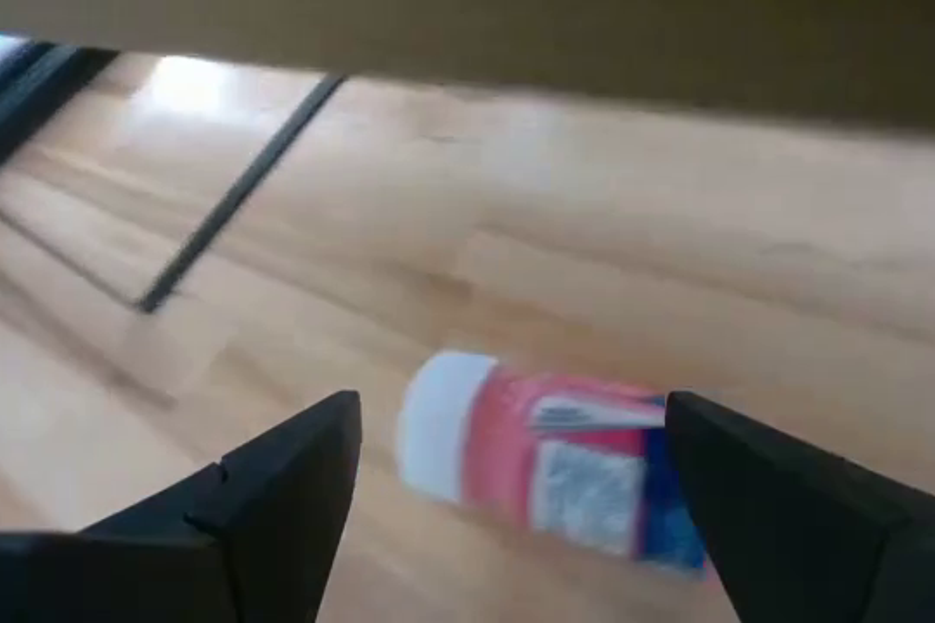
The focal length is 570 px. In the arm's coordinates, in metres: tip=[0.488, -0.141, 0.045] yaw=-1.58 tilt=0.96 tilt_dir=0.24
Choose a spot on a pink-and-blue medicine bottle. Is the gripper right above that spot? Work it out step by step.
Pink-and-blue medicine bottle: at (561, 468)
Going straight down, the gripper lands at: (539, 437)
Offset right in the picture ≈ 0.004 m
Offset up in the picture ≈ -0.006 m
Picture right, in the arm's axes = (cos(yaw), sin(yaw)) = (cos(-1.58), sin(-1.58)) = (-0.009, -1.000)
Picture up, in the arm's axes = (-sin(yaw), cos(yaw)) = (1.000, -0.009)
Move = offset right × picture right + offset up × picture up = 0.004 × (-0.009, -1.000) + (-0.006) × (1.000, -0.009) = (-0.006, -0.004) m
Target = tip + move = (0.488, -0.141) + (-0.006, -0.004) = (0.482, -0.145) m
Distance to move = √((-0.006)² + (-0.004)²) = 0.007 m
Lined up (within 0.02 m)? 0.007 < 0.02, so yes
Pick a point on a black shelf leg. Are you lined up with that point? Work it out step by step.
Black shelf leg: at (238, 192)
Going straight down, the gripper lands at: (539, 437)
Offset right in the picture ≈ -0.136 m
Offset up in the picture ≈ 0.140 m
Picture right, in the arm's axes = (cos(yaw), sin(yaw)) = (cos(-1.58), sin(-1.58)) = (-0.009, -1.000)
Picture up, in the arm's axes = (-sin(yaw), cos(yaw)) = (1.000, -0.009)
Move = offset right × picture right + offset up × picture up = -0.136 × (-0.009, -1.000) + 0.140 × (1.000, -0.009) = (0.141, 0.135) m
Target = tip + move = (0.488, -0.141) + (0.141, 0.135) = (0.629, -0.006) m
Distance to move = √(0.141² + 0.135²) = 0.195 m
Lined up (within 0.02 m)? 0.195 ≥ 0.02, so no
